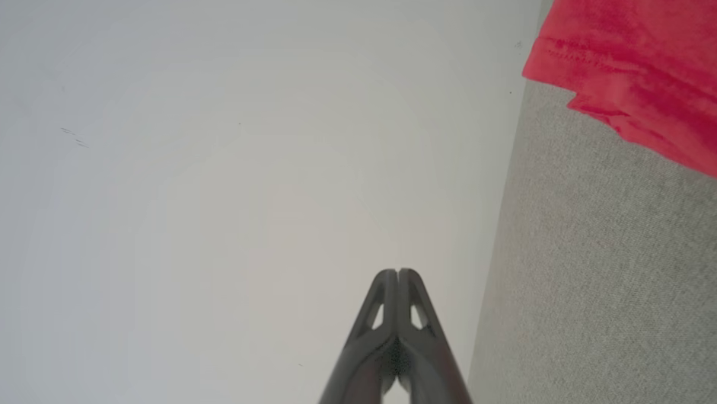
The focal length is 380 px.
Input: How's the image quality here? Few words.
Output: Evenly lit, slightly soft and hazy
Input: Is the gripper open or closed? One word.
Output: Closed
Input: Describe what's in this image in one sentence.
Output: A grey gripper points at a plain white surface, with a grey woven-textured surface to the right and a piece of red fabric lying on it in the top right corner.
Input: Find out if the spot at (x=102, y=245) is farther than 1000 millimeters from the camera
Yes or no?
Output: No
Input: Would you say the point at (x=699, y=56) or the spot at (x=234, y=6) is farther from the camera?
Output: spot at (x=234, y=6)
